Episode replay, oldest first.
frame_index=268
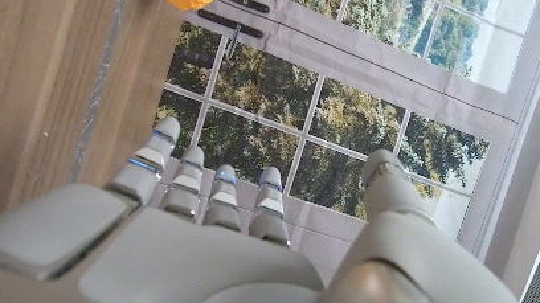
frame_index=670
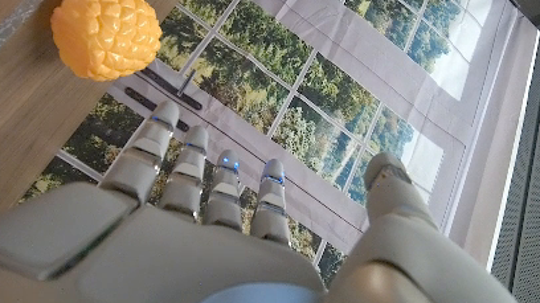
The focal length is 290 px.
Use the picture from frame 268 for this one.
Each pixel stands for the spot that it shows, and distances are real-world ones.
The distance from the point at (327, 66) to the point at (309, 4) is 4 inches.
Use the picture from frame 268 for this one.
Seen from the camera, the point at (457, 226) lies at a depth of 25 inches.
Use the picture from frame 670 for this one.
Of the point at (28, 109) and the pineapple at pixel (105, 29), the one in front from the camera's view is the pineapple at pixel (105, 29).
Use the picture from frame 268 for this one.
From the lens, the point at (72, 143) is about 11 inches away.
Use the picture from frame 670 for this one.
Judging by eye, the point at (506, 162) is 30 inches from the camera.
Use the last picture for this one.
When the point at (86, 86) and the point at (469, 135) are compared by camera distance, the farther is the point at (469, 135).
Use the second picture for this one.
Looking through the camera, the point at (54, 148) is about 18 inches away.
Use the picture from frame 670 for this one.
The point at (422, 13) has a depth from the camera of 31 inches.
